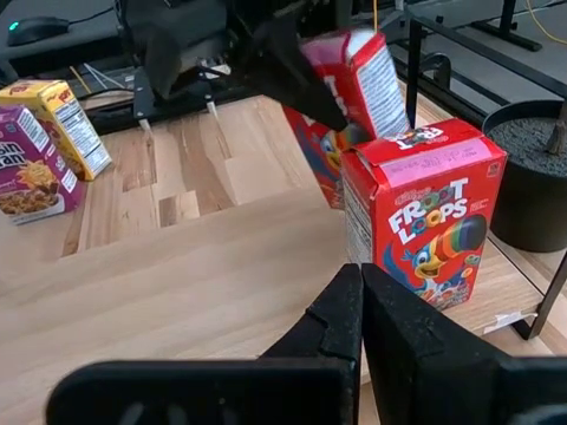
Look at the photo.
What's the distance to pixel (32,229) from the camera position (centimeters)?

About 47.8cm.

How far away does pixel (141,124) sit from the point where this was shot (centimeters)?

Maybe 62.5cm.

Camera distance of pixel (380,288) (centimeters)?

The depth is 8.4cm.

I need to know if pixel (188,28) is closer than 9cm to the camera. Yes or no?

No

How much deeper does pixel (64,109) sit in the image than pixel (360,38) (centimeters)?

It's 26.4cm deeper.

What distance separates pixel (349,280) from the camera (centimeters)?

Estimated at 8.9cm.

